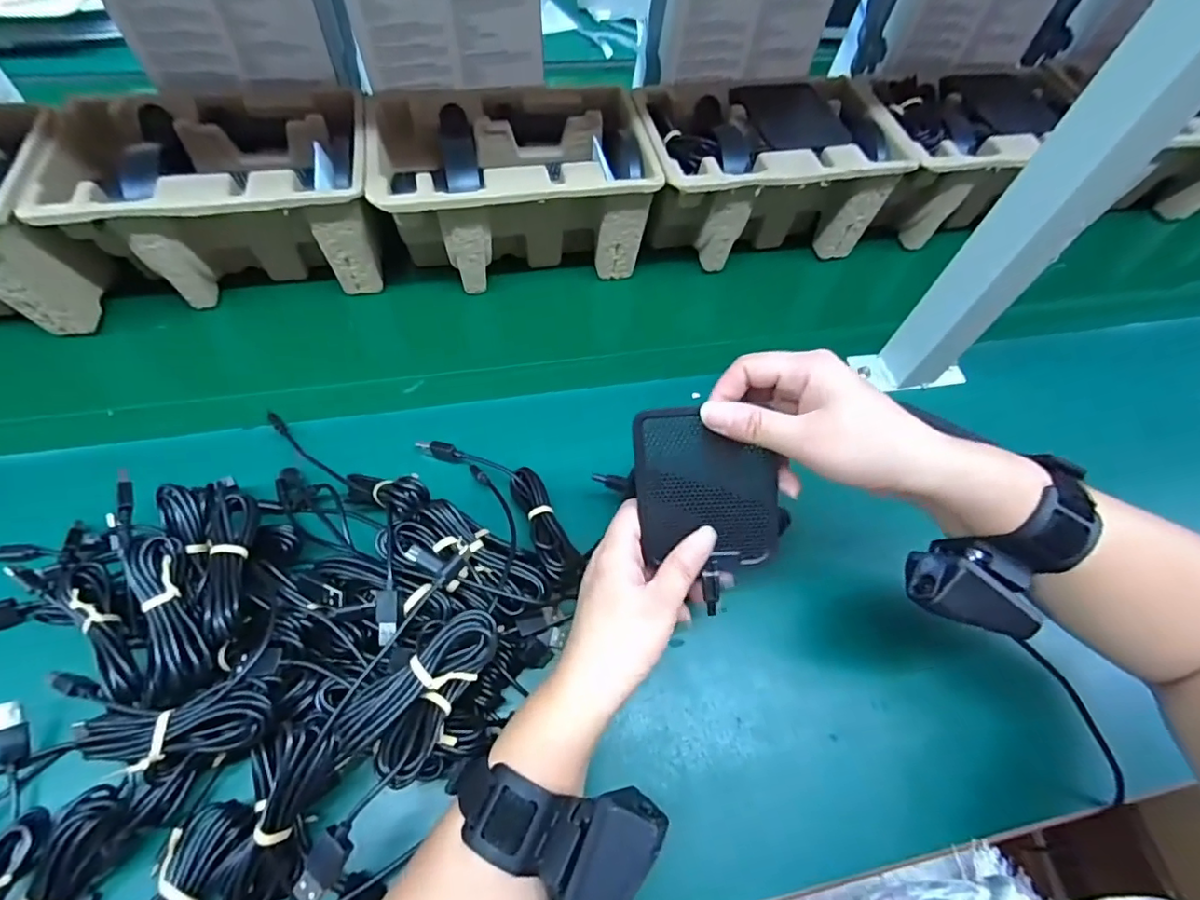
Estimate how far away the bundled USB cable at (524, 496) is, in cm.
38.2
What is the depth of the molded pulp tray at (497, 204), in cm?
49.7
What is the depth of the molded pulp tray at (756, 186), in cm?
53.0
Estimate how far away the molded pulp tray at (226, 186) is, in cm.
46.3
